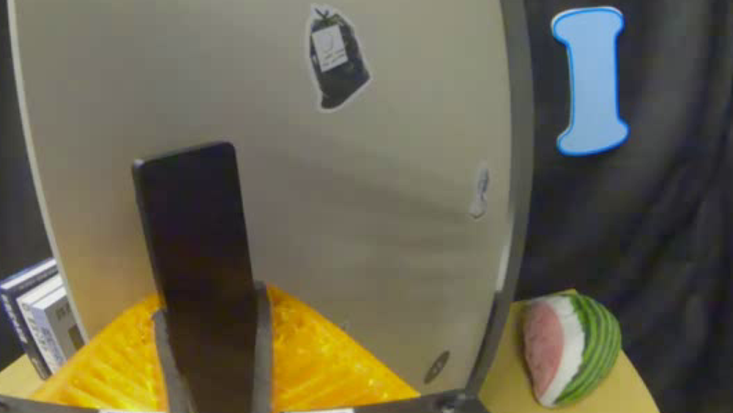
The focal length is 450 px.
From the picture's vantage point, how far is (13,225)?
0.75 metres

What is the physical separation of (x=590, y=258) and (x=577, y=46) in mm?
500

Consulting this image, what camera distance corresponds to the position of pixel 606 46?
2.359 feet

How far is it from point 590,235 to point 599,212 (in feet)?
0.20

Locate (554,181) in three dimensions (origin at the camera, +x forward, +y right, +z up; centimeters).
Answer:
(86.3, 38.3, 3.6)

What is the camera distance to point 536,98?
80.1cm

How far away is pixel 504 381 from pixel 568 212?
401 millimetres

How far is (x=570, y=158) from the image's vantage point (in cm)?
83.4

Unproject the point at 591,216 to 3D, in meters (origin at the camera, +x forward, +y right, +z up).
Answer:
(0.874, 0.479, -0.051)

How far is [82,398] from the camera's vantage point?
76 mm

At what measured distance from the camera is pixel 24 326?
0.55 metres

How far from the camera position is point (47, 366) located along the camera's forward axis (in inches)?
23.14

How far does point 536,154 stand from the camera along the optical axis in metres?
0.85

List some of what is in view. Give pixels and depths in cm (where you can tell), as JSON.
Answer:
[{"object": "flat dark handle", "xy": [198, 271]}, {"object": "watermelon slice toy", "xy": [570, 347], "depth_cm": 62.3}, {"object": "orange ridged mat", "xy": [322, 365], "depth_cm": 10.4}, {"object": "small sticker", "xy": [336, 60]}]
